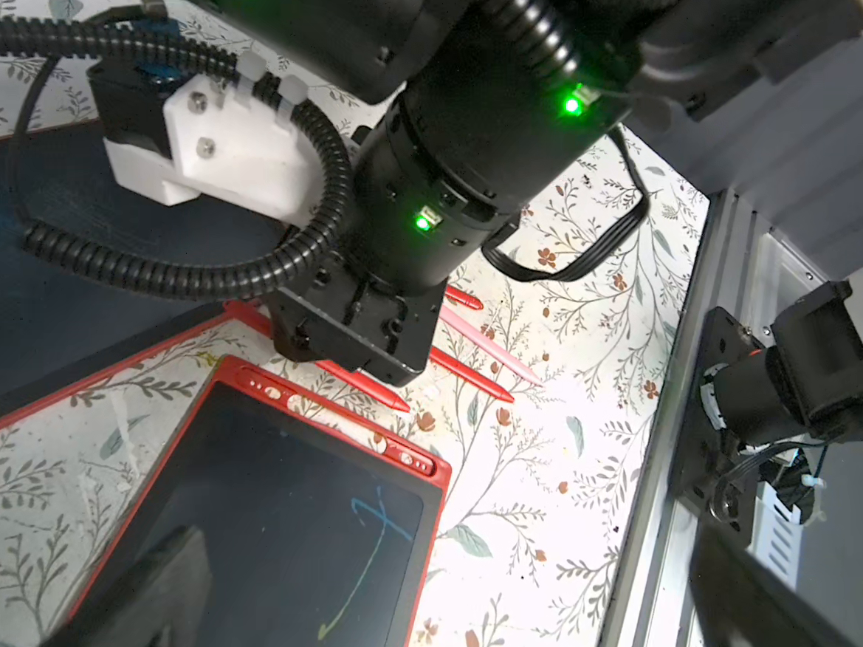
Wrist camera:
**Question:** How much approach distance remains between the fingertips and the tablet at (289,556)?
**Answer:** approx. 9.2 centimetres

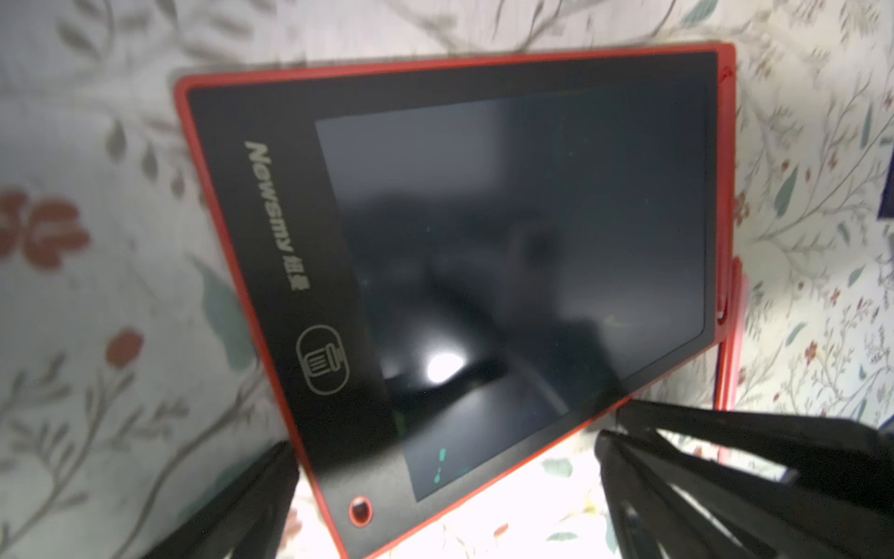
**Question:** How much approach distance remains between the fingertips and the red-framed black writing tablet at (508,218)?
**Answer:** approx. 4.5 centimetres

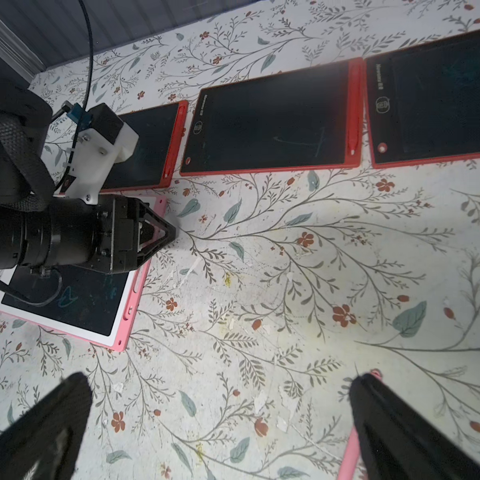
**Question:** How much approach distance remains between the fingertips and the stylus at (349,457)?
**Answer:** approx. 5.0 centimetres

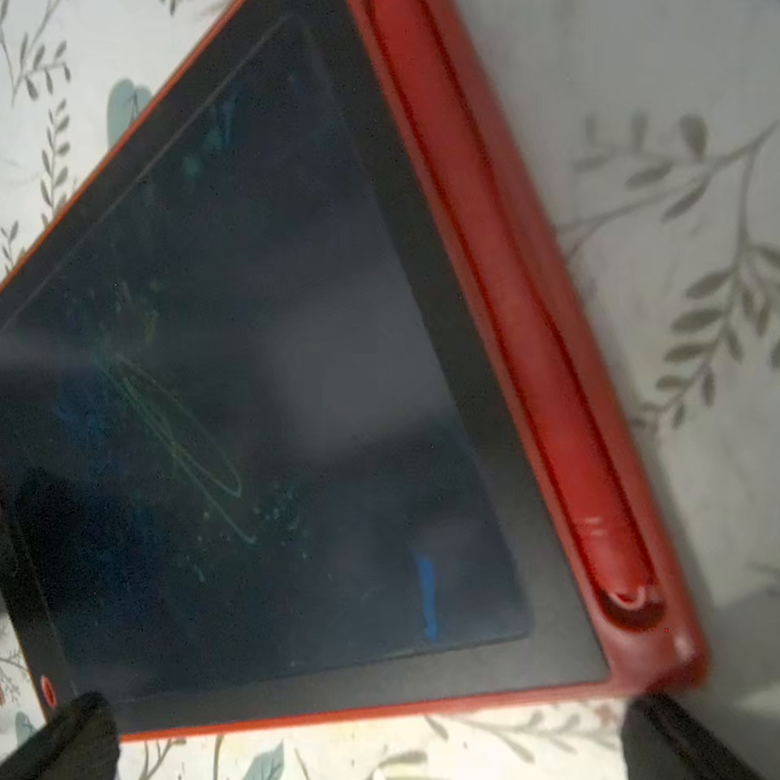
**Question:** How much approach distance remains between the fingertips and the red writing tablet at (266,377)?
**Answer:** approx. 4.9 centimetres

